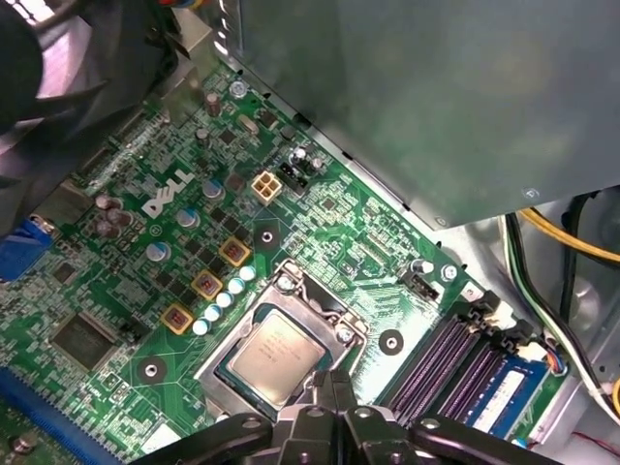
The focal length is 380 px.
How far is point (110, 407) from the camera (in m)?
0.159
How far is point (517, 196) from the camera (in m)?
0.128
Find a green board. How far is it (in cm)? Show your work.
Pixel: (350, 239)
Endpoints: (98, 439), (340, 162)
Span in the image = √((340 − 98)² + (439 − 162)²) = 368 px
Real span ≈ 16.0 cm
Distance from the camera = focal length × real span / span in the image = 380 × 16.0 / 368 = 16.5 cm
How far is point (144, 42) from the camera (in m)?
0.109
